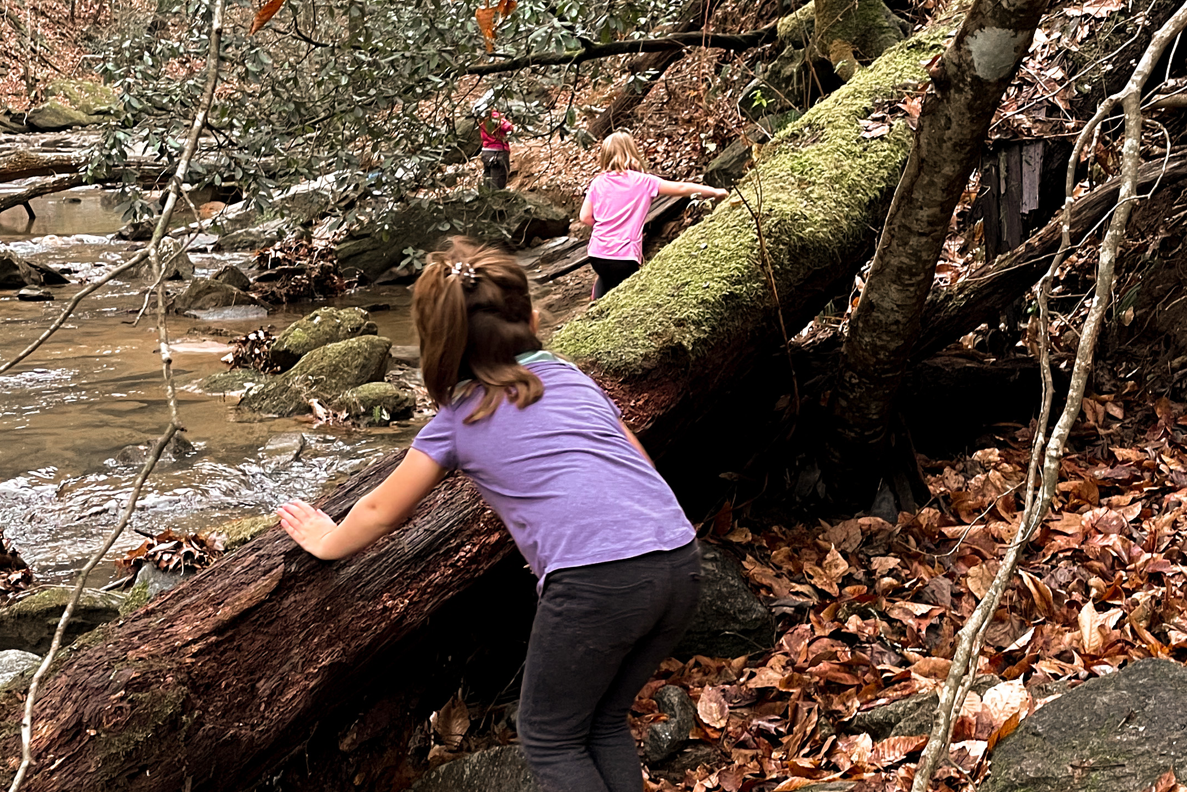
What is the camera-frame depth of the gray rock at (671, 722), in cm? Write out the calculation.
Opposite edges: (676, 685), (653, 766)
Actual size parallel to the image plane ≈ 26.8 cm
Apparent size = √((676 − 653)² + (766 − 685)²) = 84 px
Focal length ≈ 1410 px
Depth = focal length × actual size / apparent size = 1410 × 26.8 / 84 = 449.9 cm
